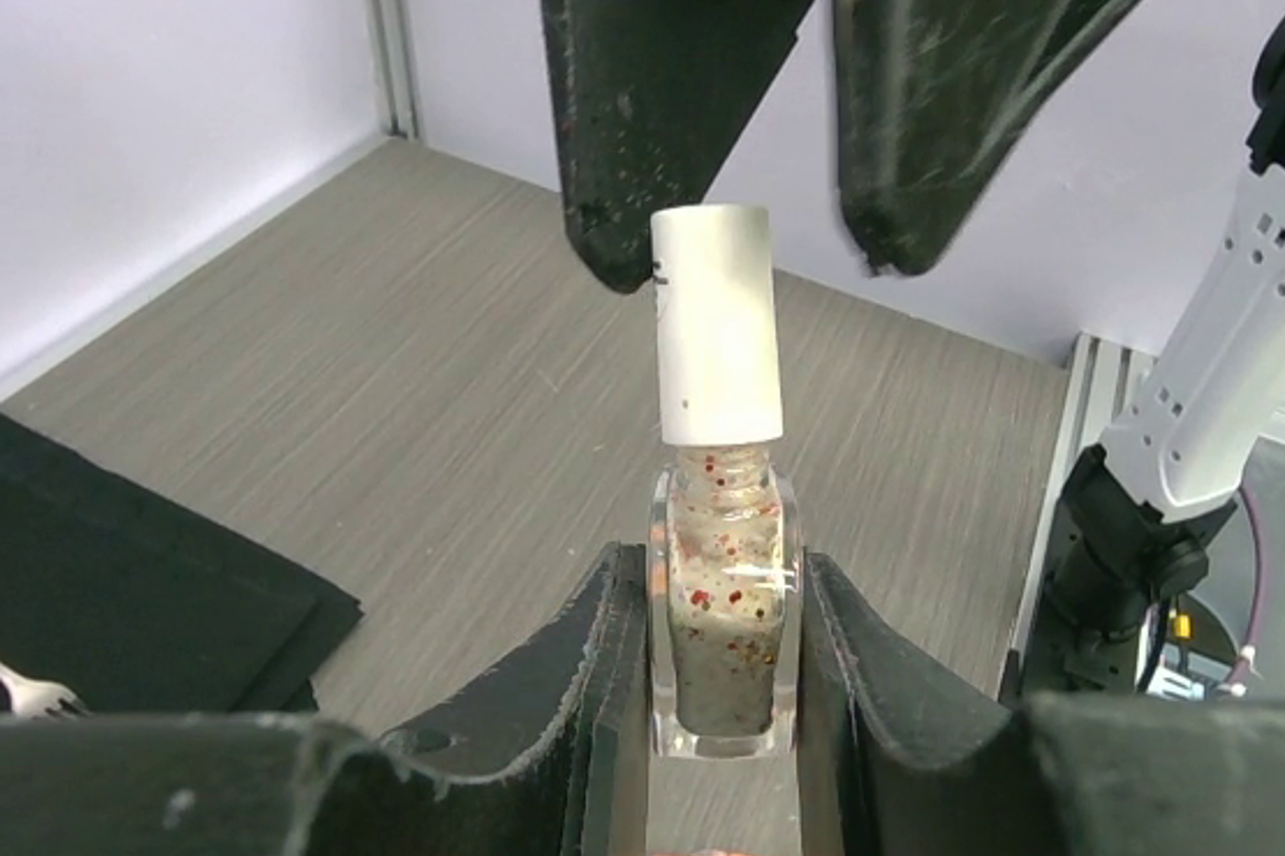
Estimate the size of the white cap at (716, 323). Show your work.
Actual span ≈ 2.9 cm
Endpoints: (711, 208), (723, 446)
Span in pixels = √((723 - 711)² + (446 - 208)²) = 238 px
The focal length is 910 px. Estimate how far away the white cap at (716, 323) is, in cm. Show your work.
Depth = focal length × actual span / span in pixels = 910 × 2.9 / 238 = 11.1 cm
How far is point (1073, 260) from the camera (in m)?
0.80
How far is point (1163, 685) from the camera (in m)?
0.59
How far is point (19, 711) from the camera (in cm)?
47.4
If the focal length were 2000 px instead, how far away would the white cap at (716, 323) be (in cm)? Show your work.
Depth = focal length × actual span / span in pixels = 2000 × 2.9 / 238 = 24.4 cm
